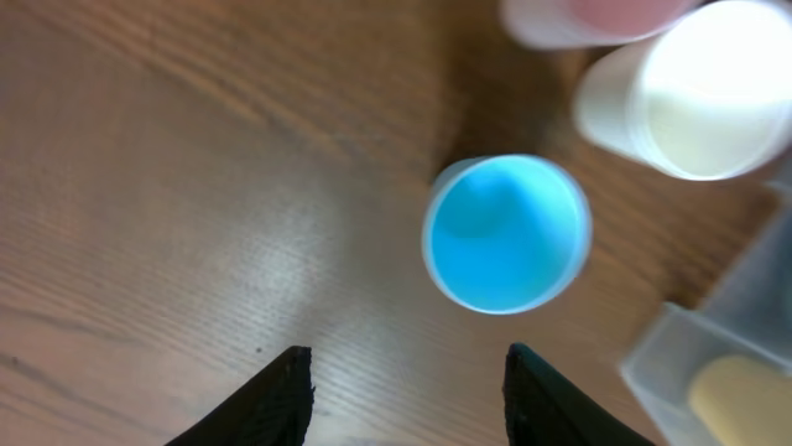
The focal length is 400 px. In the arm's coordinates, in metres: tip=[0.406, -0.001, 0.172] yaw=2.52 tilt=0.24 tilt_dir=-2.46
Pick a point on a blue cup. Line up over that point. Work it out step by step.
Blue cup: at (507, 223)
Spot straight below the gripper: (380, 212)
Error right in the image ≈ 0.082 m
Error up in the image ≈ -0.004 m
Image right, in the arm's axes = (cos(yaw), sin(yaw)) = (cos(2.52), sin(2.52)) = (-0.813, 0.582)
Image up, in the arm's axes = (-sin(yaw), cos(yaw)) = (-0.582, -0.813)
Move = error right × image right + error up × image up = 0.082 × (-0.813, 0.582) + (-0.004) × (-0.582, -0.813) = (-0.064, 0.051) m
Goal = tip + move = (0.406, -0.001) + (-0.064, 0.051) = (0.342, 0.050) m
Distance to move = √((-0.064)² + 0.051²) = 0.082 m
Lined up before moving (within 0.02 m)? 0.082 ≥ 0.02, so no
